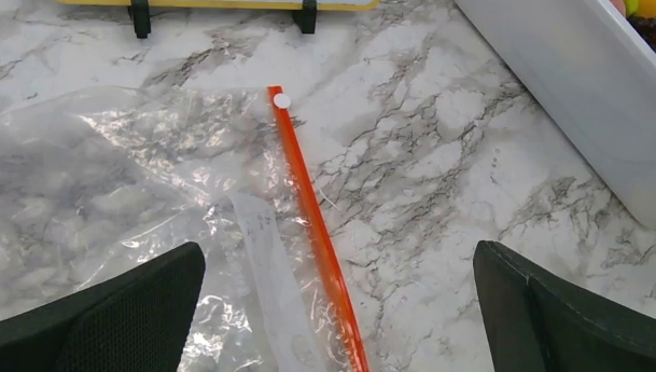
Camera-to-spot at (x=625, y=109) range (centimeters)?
42.5
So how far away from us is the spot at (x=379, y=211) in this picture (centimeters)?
42.0
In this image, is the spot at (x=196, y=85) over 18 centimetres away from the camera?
Yes
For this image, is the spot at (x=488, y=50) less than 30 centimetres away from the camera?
No
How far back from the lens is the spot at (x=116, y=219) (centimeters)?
35.9
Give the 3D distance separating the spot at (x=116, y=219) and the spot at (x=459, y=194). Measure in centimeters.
30.1
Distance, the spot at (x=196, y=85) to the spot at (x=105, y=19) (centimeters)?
9.6
